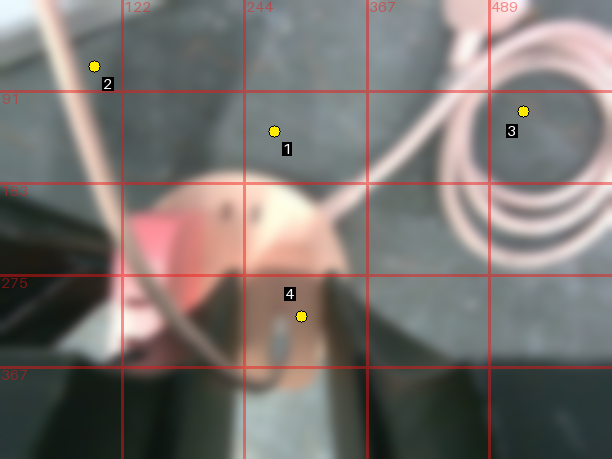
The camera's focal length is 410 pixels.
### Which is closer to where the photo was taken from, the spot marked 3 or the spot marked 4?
the spot marked 4

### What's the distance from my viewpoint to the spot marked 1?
approximately 20.1 cm

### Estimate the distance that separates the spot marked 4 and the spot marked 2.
approximately 15.9 cm

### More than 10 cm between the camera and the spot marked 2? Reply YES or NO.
YES

